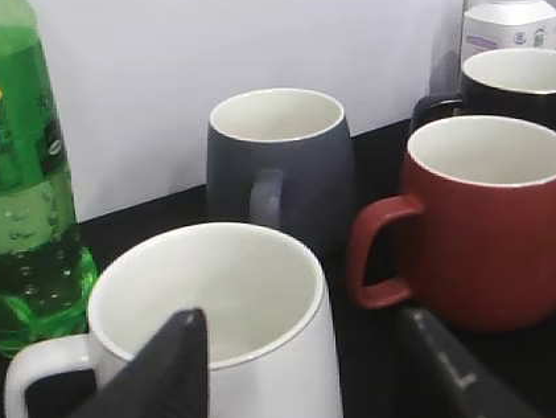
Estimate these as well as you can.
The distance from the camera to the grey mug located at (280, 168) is 13 inches.
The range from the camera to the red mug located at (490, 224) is 11 inches.
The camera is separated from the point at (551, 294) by 12 inches.
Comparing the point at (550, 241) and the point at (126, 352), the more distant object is the point at (550, 241).
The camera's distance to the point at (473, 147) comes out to 14 inches.
